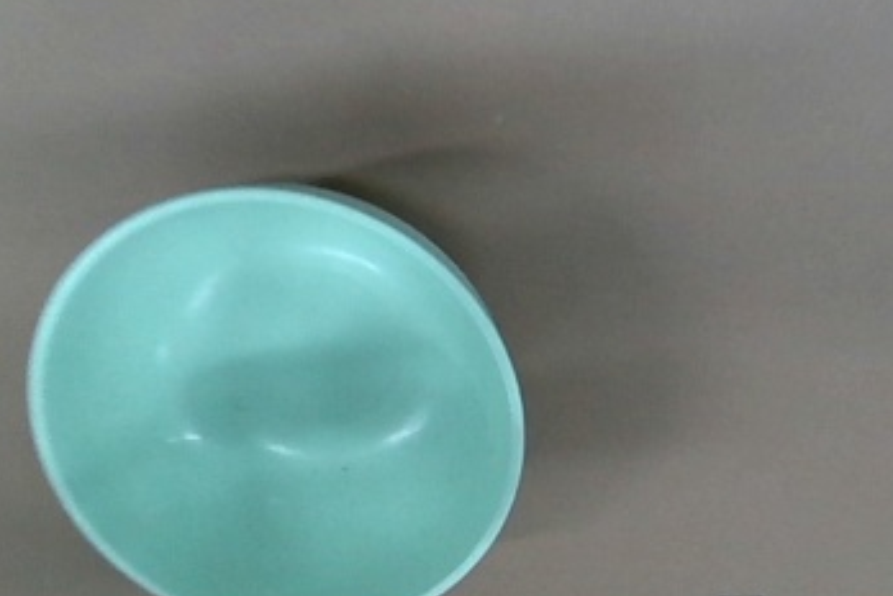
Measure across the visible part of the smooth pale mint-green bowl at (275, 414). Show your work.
Real size ~ 13.6 cm
Edge pixels: (29, 411), (522, 411)
Size in pixels = 522 - 29 = 493 px
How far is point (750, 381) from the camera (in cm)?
31.1
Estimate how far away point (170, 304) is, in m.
0.303
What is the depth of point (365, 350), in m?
0.314
